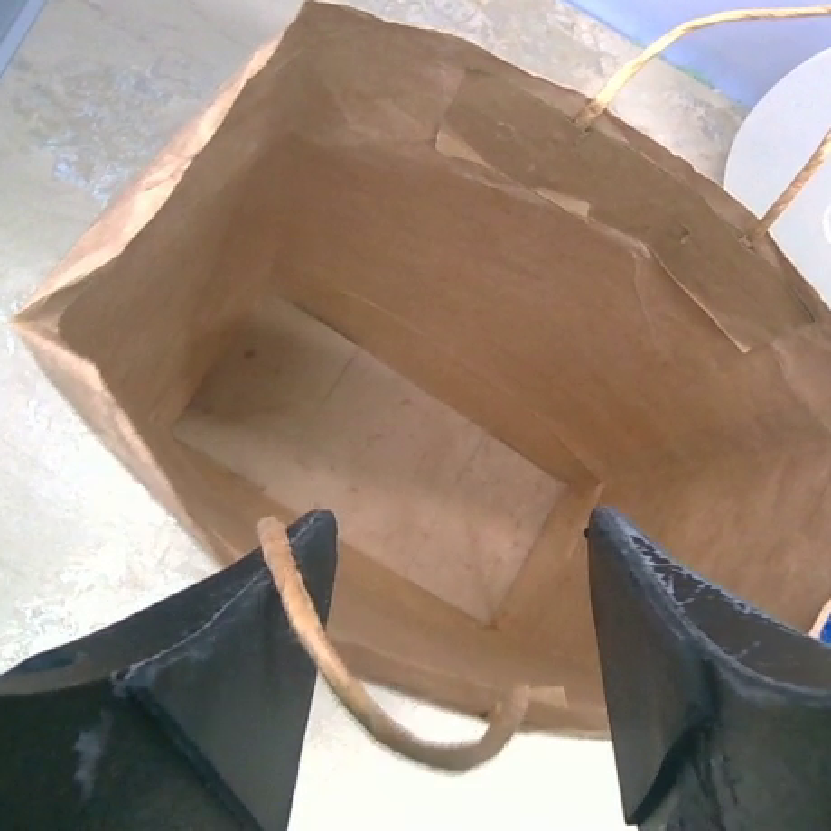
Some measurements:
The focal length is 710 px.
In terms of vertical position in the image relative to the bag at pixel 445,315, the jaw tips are further down.
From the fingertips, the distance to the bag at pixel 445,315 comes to 25.8 centimeters.
